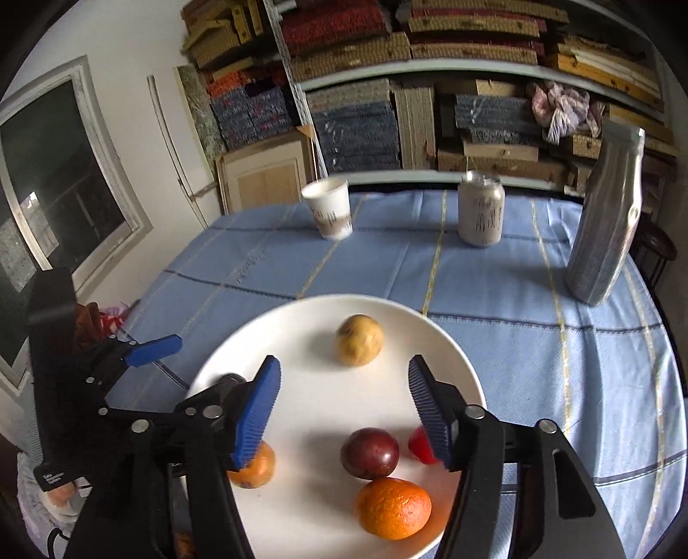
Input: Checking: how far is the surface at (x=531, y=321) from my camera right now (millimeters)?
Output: 225 millimeters
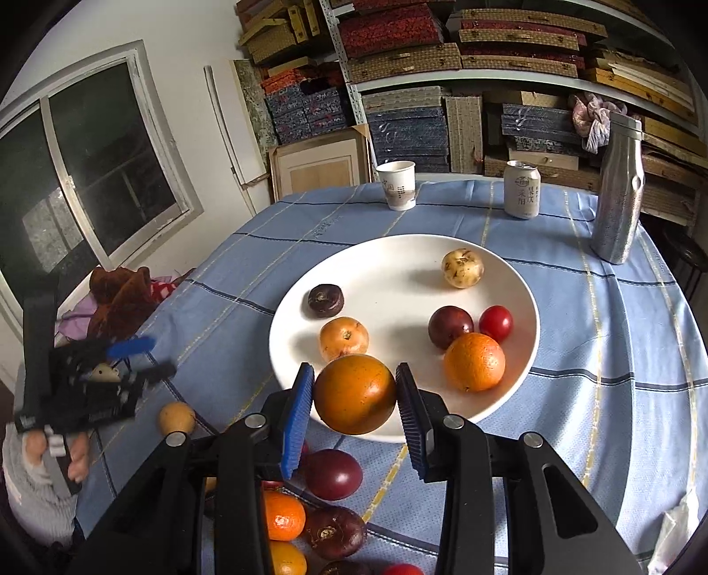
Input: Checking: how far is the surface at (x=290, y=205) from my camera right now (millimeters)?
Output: 650 millimeters
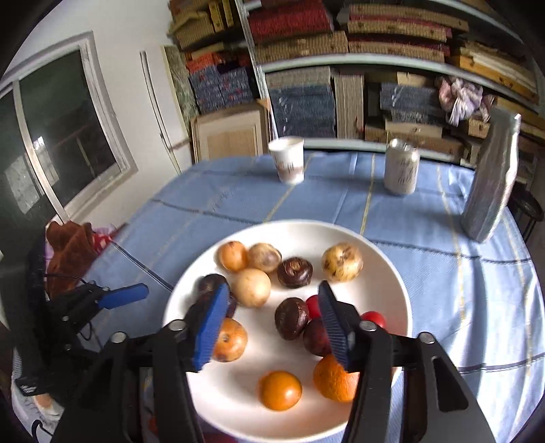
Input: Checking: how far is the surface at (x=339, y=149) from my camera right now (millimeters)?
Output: 1167 millimeters
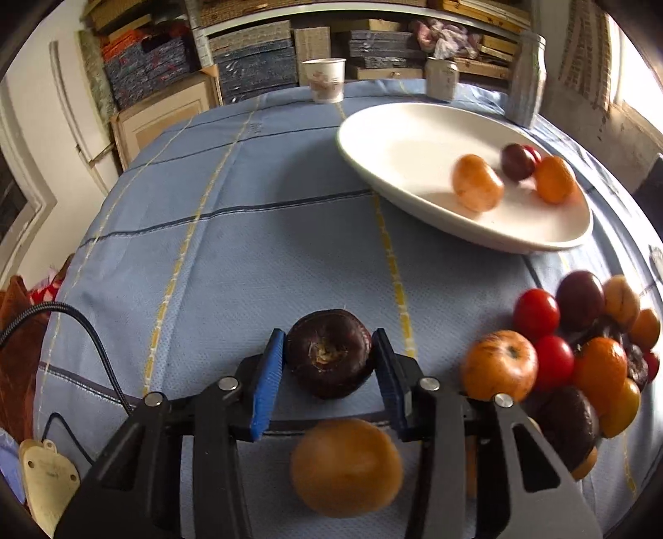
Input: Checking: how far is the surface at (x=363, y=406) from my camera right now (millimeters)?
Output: 109 millimeters
